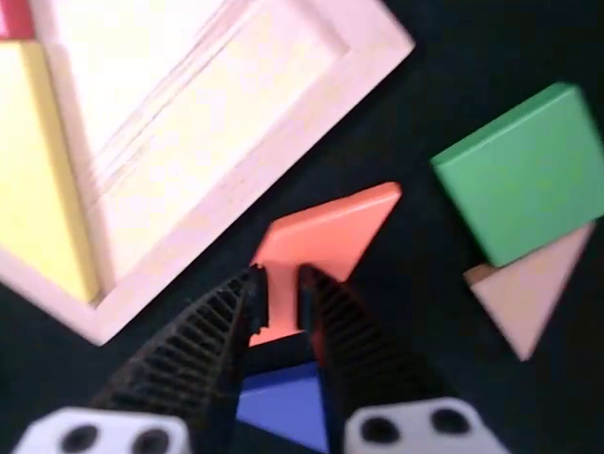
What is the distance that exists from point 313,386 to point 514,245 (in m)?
0.072

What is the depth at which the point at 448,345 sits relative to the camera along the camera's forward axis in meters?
0.142

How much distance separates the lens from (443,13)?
10.0 centimetres

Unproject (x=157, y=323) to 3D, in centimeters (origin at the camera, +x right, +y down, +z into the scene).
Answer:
(-4.5, 3.0, 13.7)

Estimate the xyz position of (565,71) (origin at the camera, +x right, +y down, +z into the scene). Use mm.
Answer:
(63, -37, 106)

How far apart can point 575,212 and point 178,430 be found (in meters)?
0.102

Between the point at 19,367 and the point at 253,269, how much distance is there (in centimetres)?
9.2

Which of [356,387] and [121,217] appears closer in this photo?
[356,387]

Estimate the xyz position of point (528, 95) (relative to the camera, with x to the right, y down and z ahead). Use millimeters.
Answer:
(55, -32, 108)

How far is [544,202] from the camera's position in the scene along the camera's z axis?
109 millimetres

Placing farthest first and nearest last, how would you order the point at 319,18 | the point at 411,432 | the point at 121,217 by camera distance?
the point at 121,217
the point at 319,18
the point at 411,432

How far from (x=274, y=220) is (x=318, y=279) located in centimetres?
2.1

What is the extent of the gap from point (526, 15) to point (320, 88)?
4.9 centimetres

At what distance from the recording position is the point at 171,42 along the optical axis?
0.102 meters

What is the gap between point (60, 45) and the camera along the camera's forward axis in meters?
0.102

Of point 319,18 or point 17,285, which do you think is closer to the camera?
point 319,18

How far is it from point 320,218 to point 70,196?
0.066 m

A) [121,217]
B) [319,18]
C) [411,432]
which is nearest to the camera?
[411,432]

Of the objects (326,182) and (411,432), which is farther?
(326,182)

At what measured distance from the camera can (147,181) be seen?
4.60 inches

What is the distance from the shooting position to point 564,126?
10.1 centimetres

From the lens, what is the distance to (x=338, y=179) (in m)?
0.117

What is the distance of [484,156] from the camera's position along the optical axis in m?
0.105
